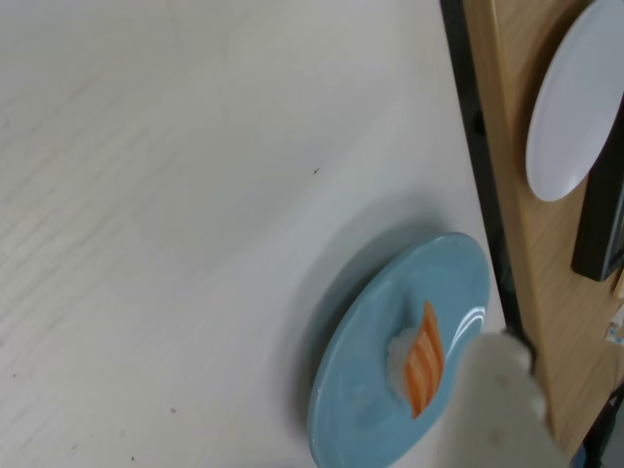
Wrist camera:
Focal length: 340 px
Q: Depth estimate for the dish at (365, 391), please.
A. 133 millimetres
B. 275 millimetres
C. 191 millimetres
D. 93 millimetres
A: B.
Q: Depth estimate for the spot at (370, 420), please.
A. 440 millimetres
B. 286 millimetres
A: B.
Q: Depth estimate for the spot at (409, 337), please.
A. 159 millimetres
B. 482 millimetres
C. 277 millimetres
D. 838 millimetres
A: C.
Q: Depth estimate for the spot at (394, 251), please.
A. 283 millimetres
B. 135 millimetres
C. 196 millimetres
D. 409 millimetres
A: A.
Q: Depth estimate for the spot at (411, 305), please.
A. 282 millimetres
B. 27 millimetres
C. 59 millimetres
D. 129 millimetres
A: A.
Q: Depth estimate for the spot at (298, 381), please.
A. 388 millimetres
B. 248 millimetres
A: B.
